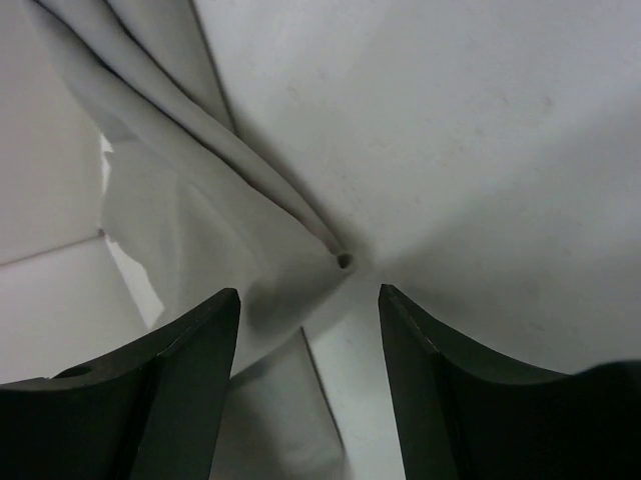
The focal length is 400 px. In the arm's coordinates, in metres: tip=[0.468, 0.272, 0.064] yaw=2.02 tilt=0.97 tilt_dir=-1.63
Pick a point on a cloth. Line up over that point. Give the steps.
Cloth: at (200, 230)
Going straight down, the gripper lands at: (322, 288)
Error right in the image ≈ -0.082 m
Error up in the image ≈ 0.001 m
Image right, in the arm's axes = (cos(yaw), sin(yaw)) = (cos(2.02), sin(2.02)) = (-0.434, 0.901)
Image up, in the arm's axes = (-sin(yaw), cos(yaw)) = (-0.901, -0.434)
Move = error right * image right + error up * image up = -0.082 * (-0.434, 0.901) + 0.001 * (-0.901, -0.434) = (0.035, -0.074) m
Target = tip + move = (0.468, 0.272) + (0.035, -0.074) = (0.503, 0.198) m
Length of the move = sqrt(0.035^2 + (-0.074)^2) = 0.082 m
Lined up to begin with (within 0.02 m)? 0.082 >= 0.02, so no
